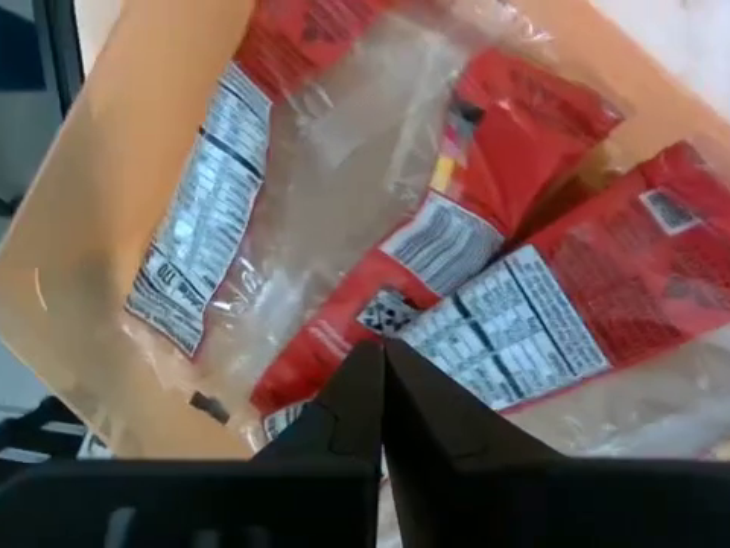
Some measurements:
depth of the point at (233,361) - 18.1 cm
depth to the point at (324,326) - 16.4 cm
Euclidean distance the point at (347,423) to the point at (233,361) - 12.4 cm
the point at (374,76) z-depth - 13.4 cm
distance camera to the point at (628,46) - 13.9 cm
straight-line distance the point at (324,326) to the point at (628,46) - 12.0 cm
